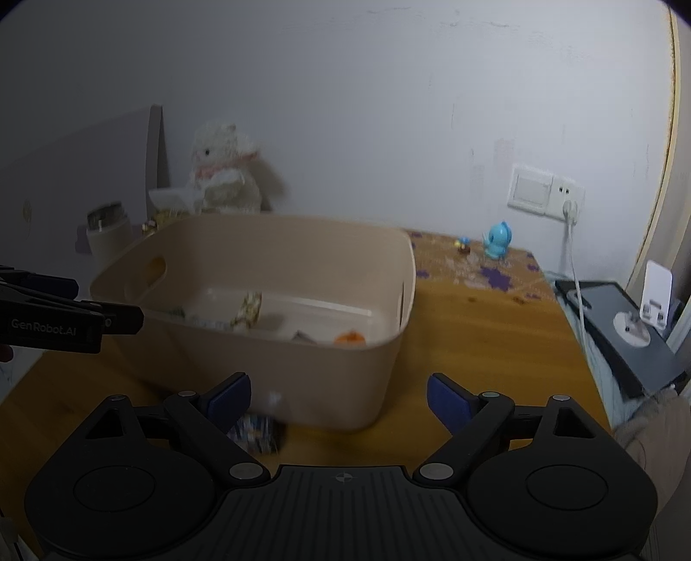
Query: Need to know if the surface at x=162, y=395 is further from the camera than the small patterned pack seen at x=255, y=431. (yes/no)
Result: Yes
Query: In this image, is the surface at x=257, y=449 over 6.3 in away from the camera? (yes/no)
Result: Yes
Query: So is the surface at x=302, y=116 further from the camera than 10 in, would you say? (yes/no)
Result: Yes
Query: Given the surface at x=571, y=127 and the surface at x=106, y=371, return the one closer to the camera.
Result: surface at x=106, y=371
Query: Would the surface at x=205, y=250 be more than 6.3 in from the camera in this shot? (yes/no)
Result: Yes
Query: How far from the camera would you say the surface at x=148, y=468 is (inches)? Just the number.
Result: 2.0
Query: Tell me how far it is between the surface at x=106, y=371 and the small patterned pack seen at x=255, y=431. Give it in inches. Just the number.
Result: 8.6
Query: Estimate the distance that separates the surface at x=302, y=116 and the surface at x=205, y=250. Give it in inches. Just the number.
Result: 13.8
